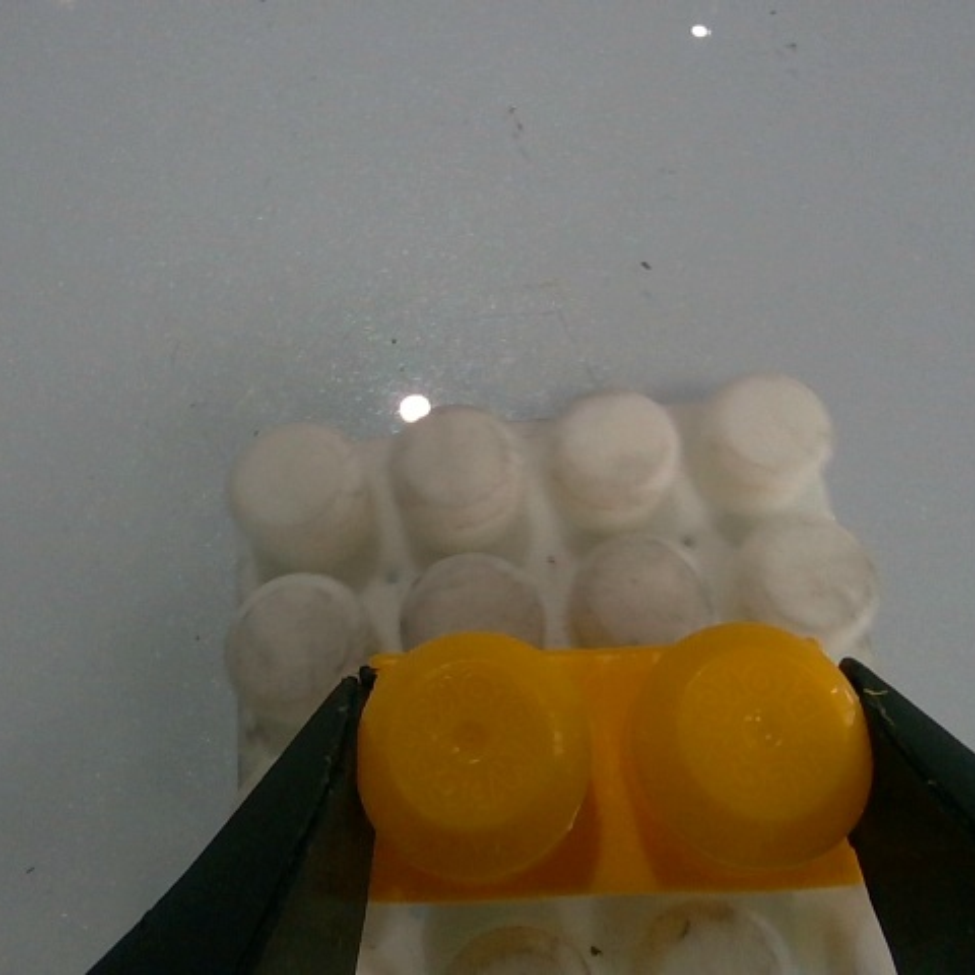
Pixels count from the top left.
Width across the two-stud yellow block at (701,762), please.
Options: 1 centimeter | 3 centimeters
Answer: 3 centimeters
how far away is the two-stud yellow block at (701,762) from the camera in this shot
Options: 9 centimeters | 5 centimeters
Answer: 9 centimeters
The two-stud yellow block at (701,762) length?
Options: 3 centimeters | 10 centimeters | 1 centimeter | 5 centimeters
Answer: 5 centimeters
